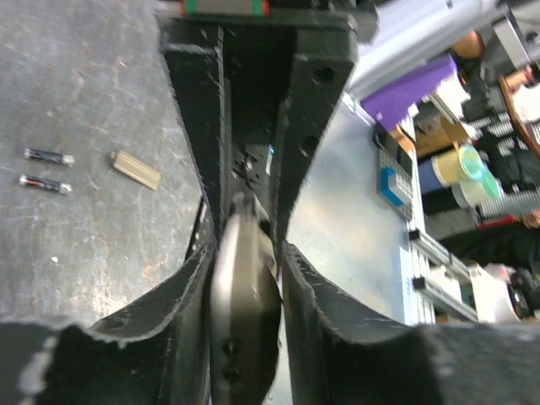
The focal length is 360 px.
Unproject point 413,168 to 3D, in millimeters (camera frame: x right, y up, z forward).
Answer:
(362, 87, 939)

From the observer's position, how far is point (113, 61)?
0.43m

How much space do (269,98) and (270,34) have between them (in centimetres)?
3.7

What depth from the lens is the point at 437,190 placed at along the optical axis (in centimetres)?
294.7

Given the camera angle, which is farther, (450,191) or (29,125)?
(450,191)

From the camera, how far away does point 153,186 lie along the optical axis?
16.16 inches

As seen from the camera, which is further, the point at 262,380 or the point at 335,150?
the point at 335,150

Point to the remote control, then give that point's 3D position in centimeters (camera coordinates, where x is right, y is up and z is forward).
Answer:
(242, 295), at (-0.8, -2.7, 10.4)

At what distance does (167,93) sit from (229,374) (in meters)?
0.44

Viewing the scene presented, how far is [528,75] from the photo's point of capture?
324.2 centimetres

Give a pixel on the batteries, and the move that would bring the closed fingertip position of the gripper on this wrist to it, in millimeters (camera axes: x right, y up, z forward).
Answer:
[47, 155], offset (-204, 65, 187)

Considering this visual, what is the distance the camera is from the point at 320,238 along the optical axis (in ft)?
1.97

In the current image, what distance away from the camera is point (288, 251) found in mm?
131

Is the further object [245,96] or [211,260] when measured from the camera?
[245,96]

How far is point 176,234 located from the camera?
1.355 ft

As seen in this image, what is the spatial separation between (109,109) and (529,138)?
3.59 metres

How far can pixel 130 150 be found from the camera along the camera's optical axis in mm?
407

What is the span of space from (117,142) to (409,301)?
0.61 metres

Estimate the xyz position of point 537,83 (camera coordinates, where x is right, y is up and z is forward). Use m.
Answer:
(2.322, 1.041, 3.248)
